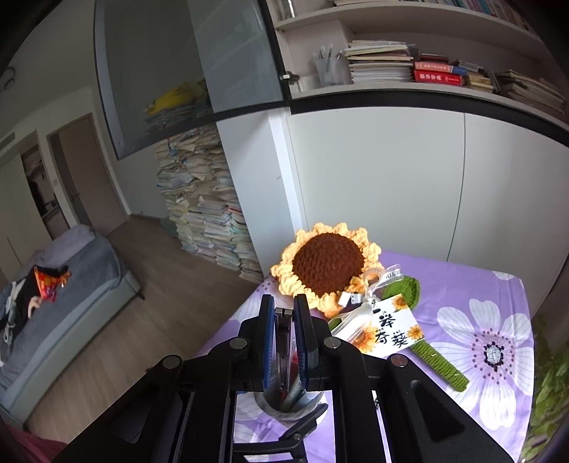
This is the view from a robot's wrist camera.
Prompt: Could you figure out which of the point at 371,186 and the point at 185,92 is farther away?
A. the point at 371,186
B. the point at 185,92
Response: A.

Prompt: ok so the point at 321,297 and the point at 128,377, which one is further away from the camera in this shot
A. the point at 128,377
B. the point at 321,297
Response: A.

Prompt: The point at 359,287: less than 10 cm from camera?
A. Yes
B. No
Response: B.

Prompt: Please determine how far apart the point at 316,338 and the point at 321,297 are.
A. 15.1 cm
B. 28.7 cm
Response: B.

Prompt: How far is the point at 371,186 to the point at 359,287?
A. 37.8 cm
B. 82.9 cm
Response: A.

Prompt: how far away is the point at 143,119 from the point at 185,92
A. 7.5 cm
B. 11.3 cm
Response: B.

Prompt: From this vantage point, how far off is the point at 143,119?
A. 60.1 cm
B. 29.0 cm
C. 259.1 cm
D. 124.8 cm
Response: B.

